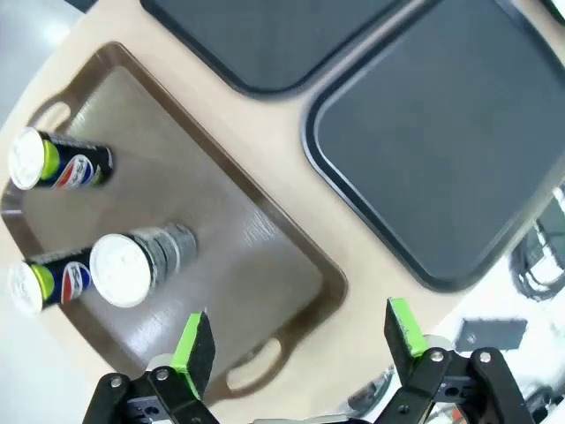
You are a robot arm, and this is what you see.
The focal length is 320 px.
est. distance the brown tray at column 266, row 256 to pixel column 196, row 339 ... 20.7 centimetres
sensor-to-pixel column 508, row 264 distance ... 45.1 centimetres
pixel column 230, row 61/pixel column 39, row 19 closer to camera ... Pixel column 230, row 61
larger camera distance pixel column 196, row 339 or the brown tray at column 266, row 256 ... The brown tray at column 266, row 256
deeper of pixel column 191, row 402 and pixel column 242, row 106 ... Pixel column 242, row 106
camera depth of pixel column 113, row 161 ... 31.9 centimetres
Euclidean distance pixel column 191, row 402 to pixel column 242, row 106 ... 28.1 centimetres
